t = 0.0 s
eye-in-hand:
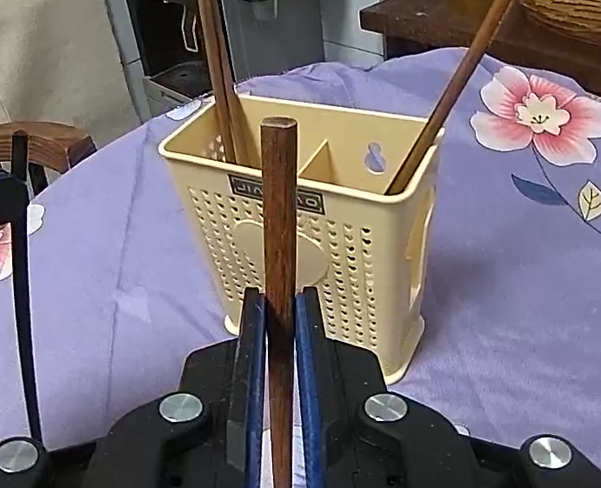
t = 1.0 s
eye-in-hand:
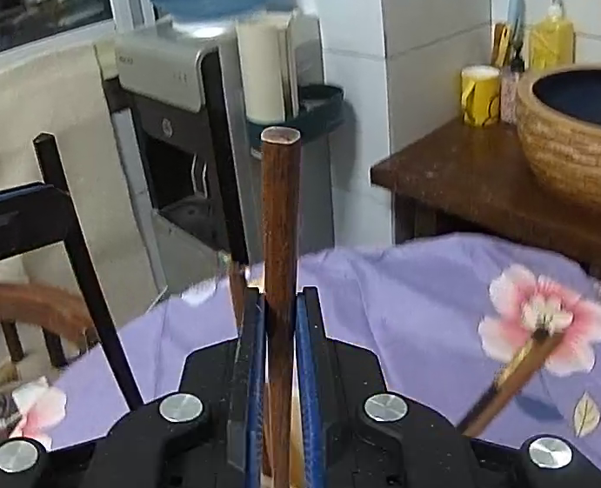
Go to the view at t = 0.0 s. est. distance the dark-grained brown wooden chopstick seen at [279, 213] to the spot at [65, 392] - 31.2cm.
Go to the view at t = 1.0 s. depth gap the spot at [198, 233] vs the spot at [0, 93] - 21.6cm.
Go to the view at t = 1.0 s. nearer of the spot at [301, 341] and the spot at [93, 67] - The spot at [301, 341].
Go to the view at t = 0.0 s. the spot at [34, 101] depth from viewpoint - 103.1cm.
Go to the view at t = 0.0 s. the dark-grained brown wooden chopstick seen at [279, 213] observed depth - 11.1cm.
